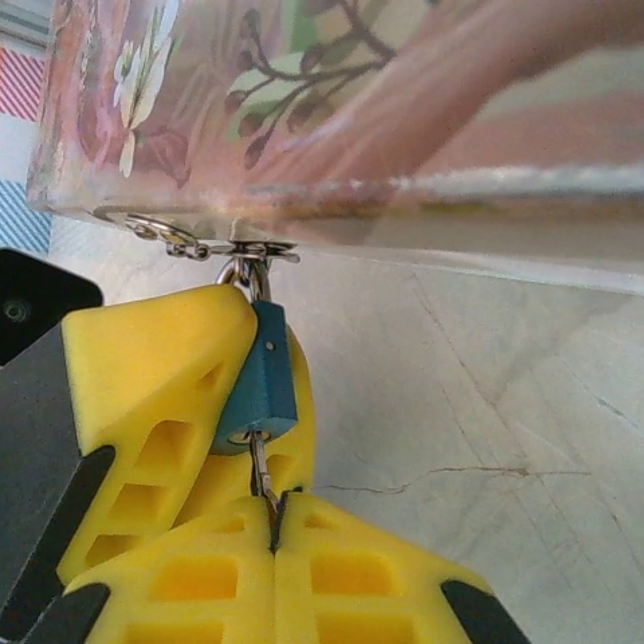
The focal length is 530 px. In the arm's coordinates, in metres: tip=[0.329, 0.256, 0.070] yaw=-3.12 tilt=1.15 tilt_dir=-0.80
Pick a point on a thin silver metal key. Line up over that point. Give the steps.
Thin silver metal key: pixel (262, 476)
Where the gripper would land: (476, 507)
Offset right in the image ≈ -0.004 m
Offset up in the image ≈ 0.008 m
Image right, in the arm's axes = (cos(yaw), sin(yaw)) = (cos(-3.12), sin(-3.12)) = (-1.000, -0.022)
Image up, in the arm's axes = (-sin(yaw), cos(yaw)) = (0.022, -1.000)
Move = offset right × image right + offset up × image up = -0.004 × (-1.000, -0.022) + 0.008 × (0.022, -1.000) = (0.004, -0.008) m
Goal = tip + move = (0.329, 0.256) + (0.004, -0.008) = (0.333, 0.248) m
Length of the move = √(0.004² + (-0.008)²) = 0.009 m
Lined up already (within 0.02 m)? 0.009 < 0.02, so yes
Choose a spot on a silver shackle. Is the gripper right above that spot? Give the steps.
Silver shackle: pixel (262, 281)
Where the gripper would land: (476, 507)
Offset right in the image ≈ -0.004 m
Offset up in the image ≈ 0.047 m
Image right, in the arm's axes = (cos(yaw), sin(yaw)) = (cos(-3.12), sin(-3.12)) = (-1.000, -0.022)
Image up, in the arm's axes = (-sin(yaw), cos(yaw)) = (0.022, -1.000)
Move = offset right × image right + offset up × image up = -0.004 × (-1.000, -0.022) + 0.047 × (0.022, -1.000) = (0.005, -0.047) m
Goal = tip + move = (0.329, 0.256) + (0.005, -0.047) = (0.334, 0.209) m
Length of the move = √(0.005² + (-0.047)²) = 0.047 m
Lined up (within 0.02 m)? 0.047 ≥ 0.02, so no
